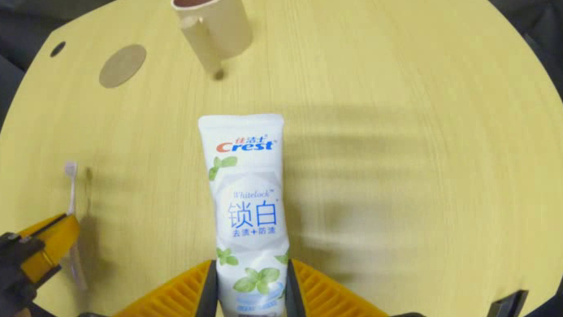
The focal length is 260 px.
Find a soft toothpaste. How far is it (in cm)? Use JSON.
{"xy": [247, 211], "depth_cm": 12.4}
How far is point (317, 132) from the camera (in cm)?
25.2
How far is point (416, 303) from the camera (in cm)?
16.7
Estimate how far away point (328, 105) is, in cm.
25.9
